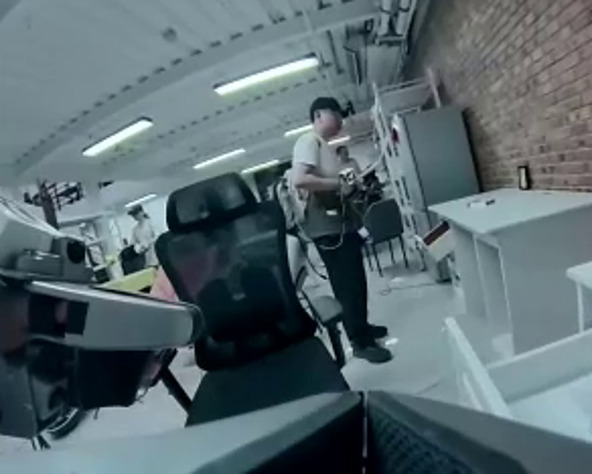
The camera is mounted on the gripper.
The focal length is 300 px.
which is nearer, point (305, 319) or point (438, 199)
[a] point (305, 319) [b] point (438, 199)
Answer: [a]
Let me know the depth of point (430, 284).
[a] 8 ft [b] 5 ft [c] 3 ft
Answer: [a]
closest to cam between point (236, 321) and point (461, 300)?
[a] point (236, 321) [b] point (461, 300)
Answer: [a]
how far away is point (440, 17) from the camera in this shot
[a] 12 ft [b] 2 ft [c] 7 ft [d] 4 ft
Answer: [c]
Point (305, 319) is how far from point (461, 300)?
[a] 10 ft [b] 5 ft
Answer: [b]
